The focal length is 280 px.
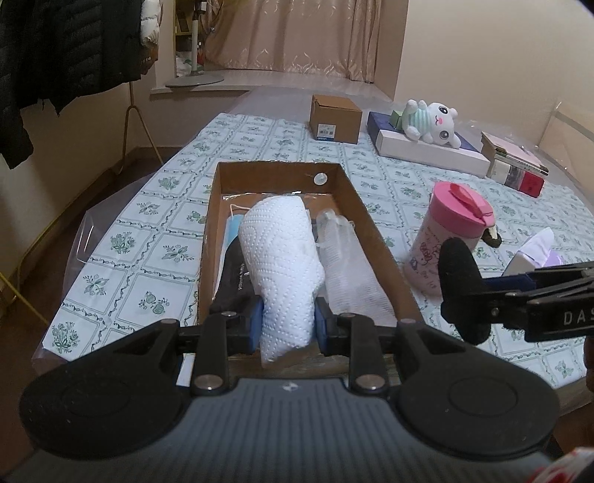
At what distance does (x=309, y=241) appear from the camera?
176 mm

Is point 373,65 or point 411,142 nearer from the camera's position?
point 411,142

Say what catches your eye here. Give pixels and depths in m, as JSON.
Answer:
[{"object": "white embossed paper-towel wad", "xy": [282, 260], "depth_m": 0.158}, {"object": "long brown cardboard box", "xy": [366, 219], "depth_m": 0.371}]

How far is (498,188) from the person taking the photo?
634mm

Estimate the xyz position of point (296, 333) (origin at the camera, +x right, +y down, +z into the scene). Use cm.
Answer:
(0.3, 4.8, 12.9)

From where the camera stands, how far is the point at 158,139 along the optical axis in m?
1.650

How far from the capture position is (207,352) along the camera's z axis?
0.240 feet

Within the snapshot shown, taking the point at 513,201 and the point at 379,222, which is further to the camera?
the point at 513,201

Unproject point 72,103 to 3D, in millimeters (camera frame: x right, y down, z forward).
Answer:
(-1054, -635, 917)

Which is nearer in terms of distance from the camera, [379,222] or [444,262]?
[444,262]

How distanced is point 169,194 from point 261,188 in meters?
0.171

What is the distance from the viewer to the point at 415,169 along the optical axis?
2.150 feet

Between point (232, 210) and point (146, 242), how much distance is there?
5.86 inches

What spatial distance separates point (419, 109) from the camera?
64.3 cm

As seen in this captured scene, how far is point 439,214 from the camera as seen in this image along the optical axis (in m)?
0.299

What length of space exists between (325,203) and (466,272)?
1.139 ft

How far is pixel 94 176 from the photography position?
1.260 m

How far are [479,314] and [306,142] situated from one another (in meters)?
0.661
